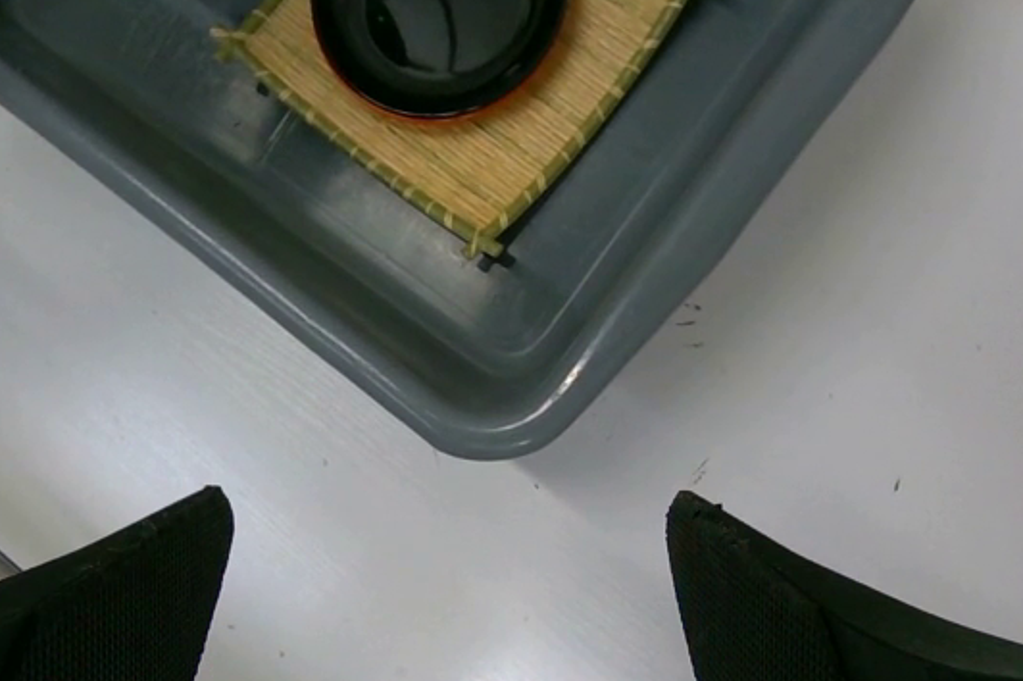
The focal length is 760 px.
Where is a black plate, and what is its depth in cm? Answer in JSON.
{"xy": [431, 33], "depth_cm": 44.7}
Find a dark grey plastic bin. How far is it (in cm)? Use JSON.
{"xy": [89, 43], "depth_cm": 49.2}
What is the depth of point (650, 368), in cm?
45.4
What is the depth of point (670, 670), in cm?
45.7
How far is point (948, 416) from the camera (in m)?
0.432
